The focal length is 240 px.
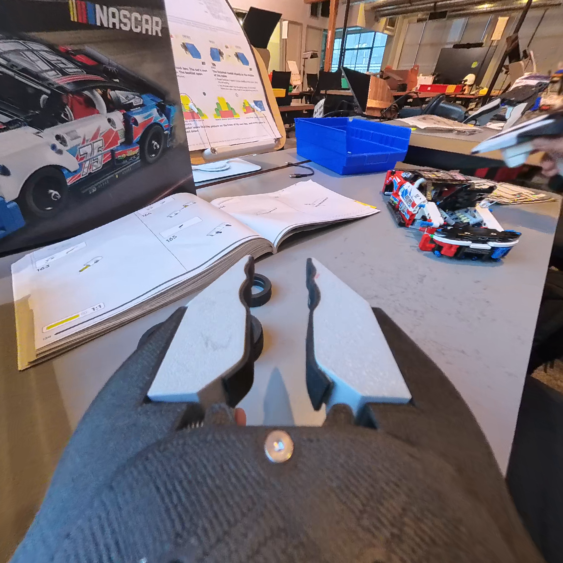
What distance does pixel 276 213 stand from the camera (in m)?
0.407

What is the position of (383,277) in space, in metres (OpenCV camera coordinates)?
(0.128, -0.005, 0.296)

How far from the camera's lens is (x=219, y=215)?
1.100ft

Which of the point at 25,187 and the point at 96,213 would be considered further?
the point at 96,213

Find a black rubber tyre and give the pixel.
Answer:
(259,289)

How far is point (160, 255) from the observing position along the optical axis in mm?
276

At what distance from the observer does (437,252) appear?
335 millimetres

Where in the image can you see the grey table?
[381, 304]

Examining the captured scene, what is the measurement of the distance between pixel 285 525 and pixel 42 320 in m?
0.278

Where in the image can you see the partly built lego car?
(442, 213)

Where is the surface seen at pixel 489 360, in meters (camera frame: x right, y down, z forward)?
(0.182, 0.070, 0.207)

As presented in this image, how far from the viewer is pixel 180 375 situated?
68 mm

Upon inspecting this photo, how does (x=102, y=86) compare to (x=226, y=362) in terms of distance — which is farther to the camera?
(x=102, y=86)

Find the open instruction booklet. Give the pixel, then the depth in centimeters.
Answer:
[146, 262], 26.9 centimeters

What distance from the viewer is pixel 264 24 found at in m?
1.561

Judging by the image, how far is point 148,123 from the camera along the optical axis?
0.338m

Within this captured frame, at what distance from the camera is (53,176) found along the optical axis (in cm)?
30.0

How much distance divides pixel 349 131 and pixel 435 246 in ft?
2.229

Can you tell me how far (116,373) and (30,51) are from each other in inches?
14.96

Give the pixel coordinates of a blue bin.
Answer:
[350, 143]

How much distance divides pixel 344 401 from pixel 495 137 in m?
0.578

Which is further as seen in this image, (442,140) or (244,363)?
(442,140)
